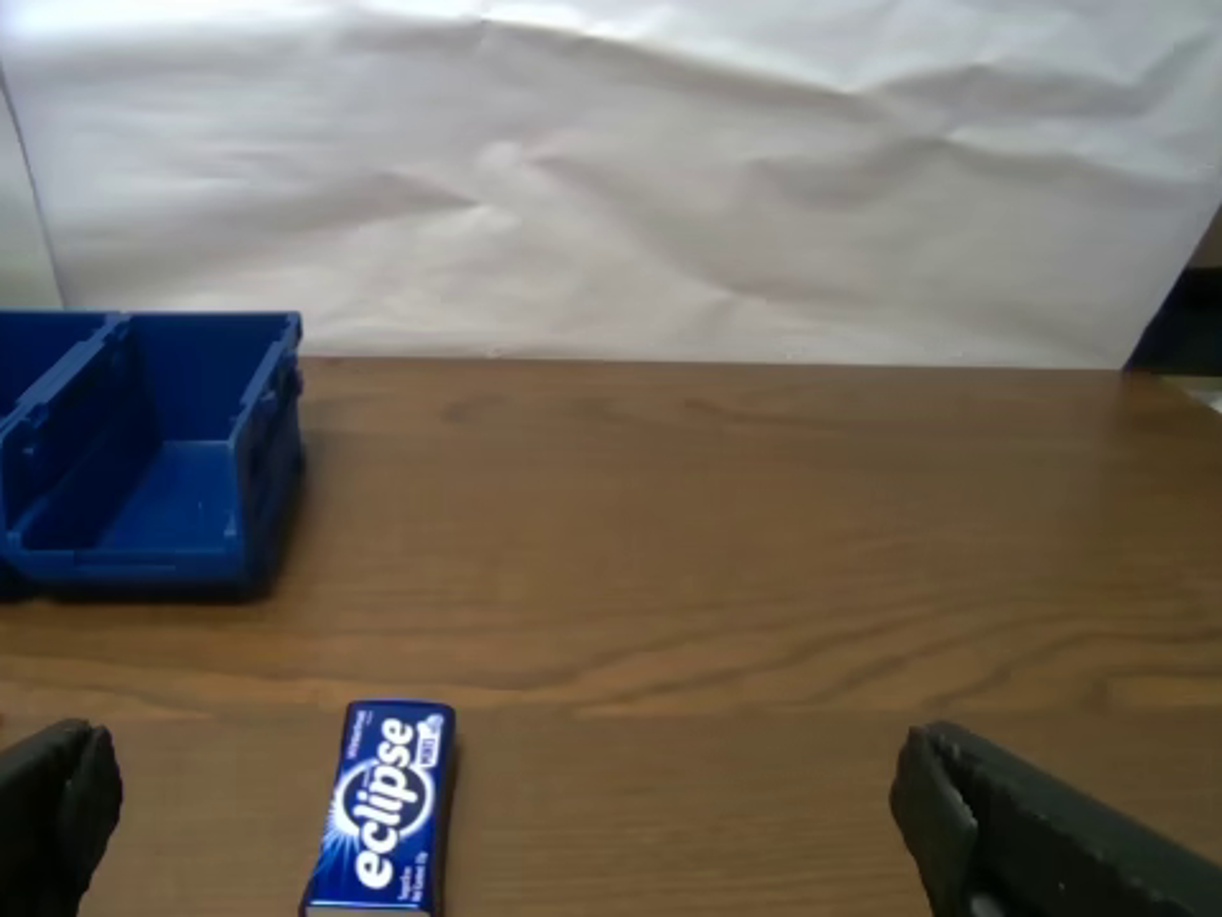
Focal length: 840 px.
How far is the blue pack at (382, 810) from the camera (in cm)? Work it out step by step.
Actual size: about 3.7 cm
Endpoints: (328, 805), (447, 816)
Size in the image = sqrt((447 - 328)^2 + (816 - 805)^2) = 120 px
Distance = focal length * actual size / size in the image = 840 * 3.7 / 120 = 25.9 cm
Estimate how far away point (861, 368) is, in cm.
63.6
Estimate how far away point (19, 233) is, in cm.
55.9
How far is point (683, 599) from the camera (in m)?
0.39
